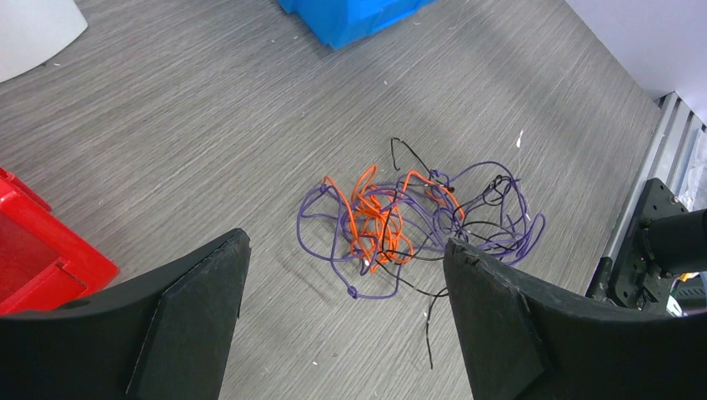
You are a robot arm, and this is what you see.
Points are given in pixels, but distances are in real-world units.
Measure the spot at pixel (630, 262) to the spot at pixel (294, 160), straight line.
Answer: About 37.2 cm, straight-line.
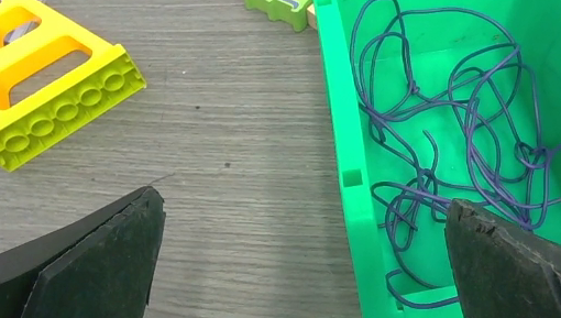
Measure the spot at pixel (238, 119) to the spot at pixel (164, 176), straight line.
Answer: About 5.3 cm, straight-line.
